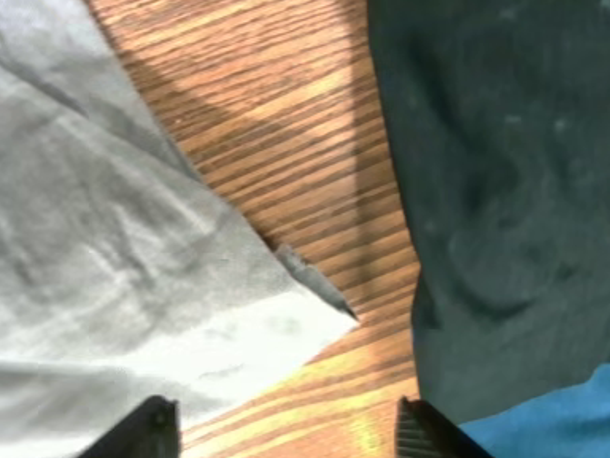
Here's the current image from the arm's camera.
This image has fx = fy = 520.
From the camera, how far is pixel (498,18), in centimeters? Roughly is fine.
Around 12 cm
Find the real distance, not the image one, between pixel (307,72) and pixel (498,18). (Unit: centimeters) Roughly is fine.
Around 5 cm
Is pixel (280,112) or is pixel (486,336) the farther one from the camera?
Pixel (486,336)
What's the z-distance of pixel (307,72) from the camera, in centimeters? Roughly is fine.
Around 13 cm
